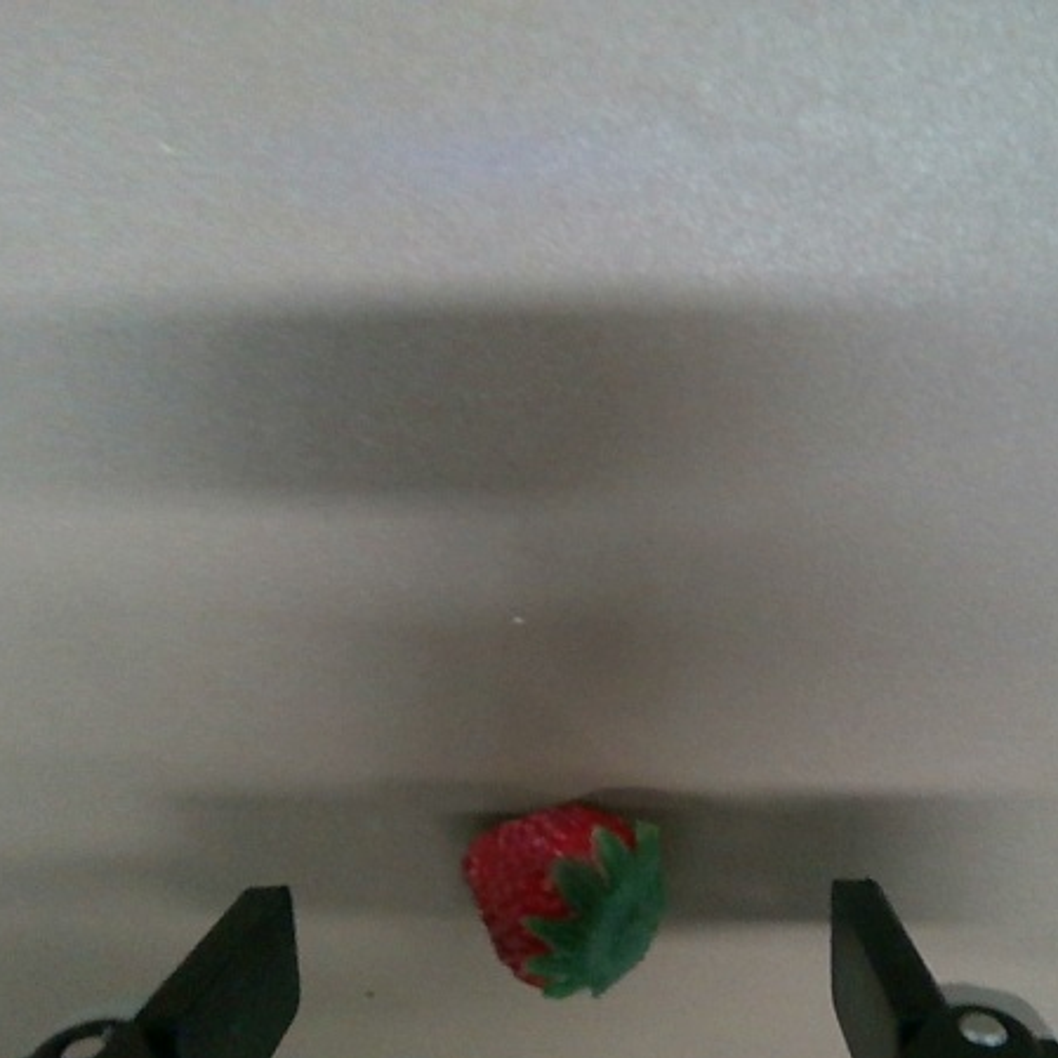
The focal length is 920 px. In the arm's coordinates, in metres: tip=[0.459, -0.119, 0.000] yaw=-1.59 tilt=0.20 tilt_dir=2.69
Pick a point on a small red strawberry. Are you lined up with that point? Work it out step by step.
Small red strawberry: at (564, 882)
Where the gripper would land: (565, 901)
Error right in the picture ≈ 0.002 m
Error up in the picture ≈ 0.011 m
Picture right, in the arm's axes = (cos(yaw), sin(yaw)) = (cos(-1.59), sin(-1.59)) = (-0.019, -1.000)
Picture up, in the arm's axes = (-sin(yaw), cos(yaw)) = (1.000, -0.019)
Move = error right × picture right + error up × picture up = 0.002 × (-0.019, -1.000) + 0.011 × (1.000, -0.019) = (0.011, -0.002) m
Target = tip + move = (0.459, -0.119) + (0.011, -0.002) = (0.470, -0.121) m
Distance to move = √(0.011² + (-0.002)²) = 0.011 m
Lined up (within 0.02 m)? 0.011 < 0.02, so yes
